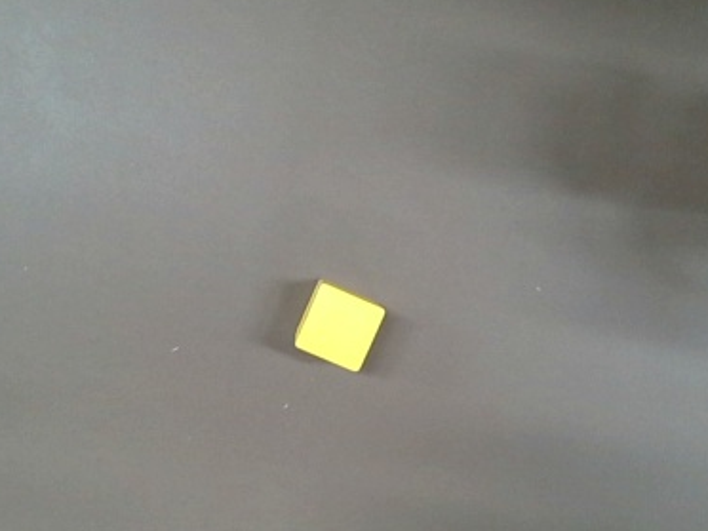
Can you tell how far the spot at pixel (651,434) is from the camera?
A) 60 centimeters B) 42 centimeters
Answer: A
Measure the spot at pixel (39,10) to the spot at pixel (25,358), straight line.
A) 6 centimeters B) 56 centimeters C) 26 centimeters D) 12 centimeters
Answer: C
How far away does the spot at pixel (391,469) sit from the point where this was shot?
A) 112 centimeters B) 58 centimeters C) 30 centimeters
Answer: B
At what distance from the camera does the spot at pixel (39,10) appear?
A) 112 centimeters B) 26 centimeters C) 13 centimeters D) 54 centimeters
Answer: D
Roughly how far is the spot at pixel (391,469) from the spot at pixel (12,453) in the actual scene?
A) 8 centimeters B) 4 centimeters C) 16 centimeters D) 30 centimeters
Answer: D
